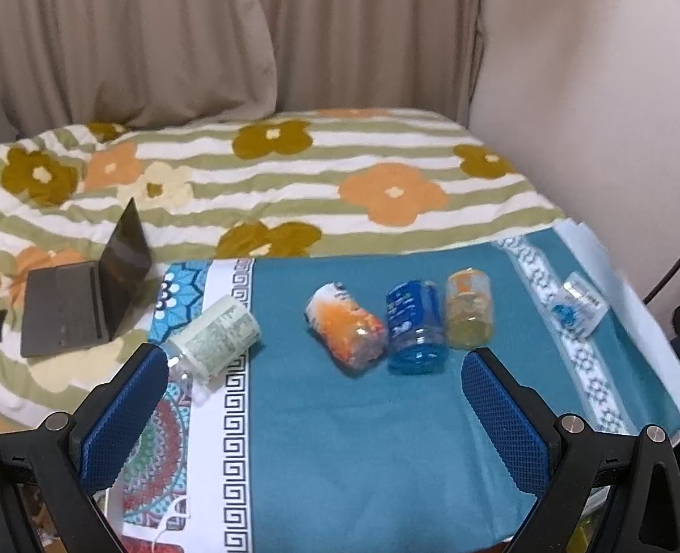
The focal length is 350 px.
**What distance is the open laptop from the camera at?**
~25.9 inches

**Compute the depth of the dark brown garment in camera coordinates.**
No dark brown garment in view, so I can't say.

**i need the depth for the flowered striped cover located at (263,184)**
~36.5 inches

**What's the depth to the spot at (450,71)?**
~53.5 inches

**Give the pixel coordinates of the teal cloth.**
(348,445)

